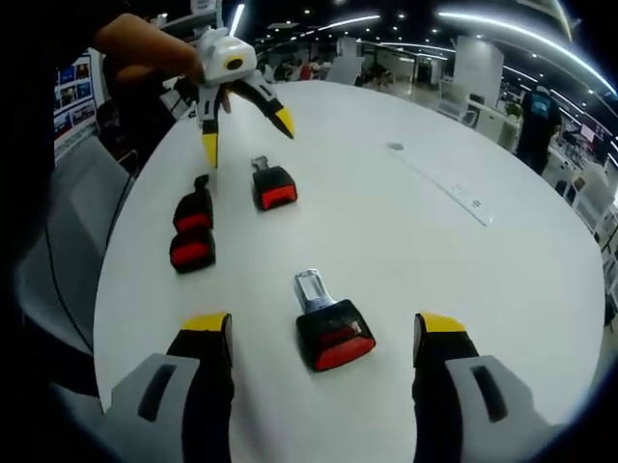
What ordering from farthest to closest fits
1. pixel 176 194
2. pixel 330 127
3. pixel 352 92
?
pixel 352 92
pixel 330 127
pixel 176 194

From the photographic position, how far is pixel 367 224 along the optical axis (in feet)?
0.77

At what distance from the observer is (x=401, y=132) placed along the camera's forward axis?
1.531 ft

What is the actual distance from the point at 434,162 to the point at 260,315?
410 mm

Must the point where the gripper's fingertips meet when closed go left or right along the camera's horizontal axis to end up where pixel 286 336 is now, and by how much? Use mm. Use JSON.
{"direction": "left", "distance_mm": 26}

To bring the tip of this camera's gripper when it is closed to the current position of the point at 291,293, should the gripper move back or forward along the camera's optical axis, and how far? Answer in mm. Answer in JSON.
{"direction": "forward", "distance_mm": 49}

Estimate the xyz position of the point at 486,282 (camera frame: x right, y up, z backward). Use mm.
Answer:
(192, -59, -163)

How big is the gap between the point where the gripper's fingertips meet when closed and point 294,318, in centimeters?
3.9

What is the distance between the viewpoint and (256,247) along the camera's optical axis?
0.697ft

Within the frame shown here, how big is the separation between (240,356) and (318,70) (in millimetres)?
5478

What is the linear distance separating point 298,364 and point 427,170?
1.197 feet

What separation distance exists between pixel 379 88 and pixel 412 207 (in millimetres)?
5125

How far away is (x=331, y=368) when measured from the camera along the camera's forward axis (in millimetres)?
125

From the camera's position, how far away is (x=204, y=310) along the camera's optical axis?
15.9cm

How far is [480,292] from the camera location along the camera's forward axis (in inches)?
6.13

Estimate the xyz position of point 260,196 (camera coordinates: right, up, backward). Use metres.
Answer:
(-0.067, 0.041, -0.245)

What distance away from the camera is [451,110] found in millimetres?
1734

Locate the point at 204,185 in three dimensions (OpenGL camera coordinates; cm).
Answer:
(-18.9, 7.5, -30.8)

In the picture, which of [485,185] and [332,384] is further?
[485,185]

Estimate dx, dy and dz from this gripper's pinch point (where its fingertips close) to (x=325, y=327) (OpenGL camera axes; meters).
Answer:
(0.004, -0.004, 0.000)

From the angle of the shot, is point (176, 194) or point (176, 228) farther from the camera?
point (176, 194)

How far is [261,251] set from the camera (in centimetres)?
20.9

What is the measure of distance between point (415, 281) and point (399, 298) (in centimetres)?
2.7

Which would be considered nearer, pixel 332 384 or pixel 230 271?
pixel 332 384

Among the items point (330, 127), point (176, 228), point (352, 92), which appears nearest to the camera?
point (176, 228)

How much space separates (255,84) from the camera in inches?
9.33

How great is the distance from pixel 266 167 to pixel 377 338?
11.72 inches
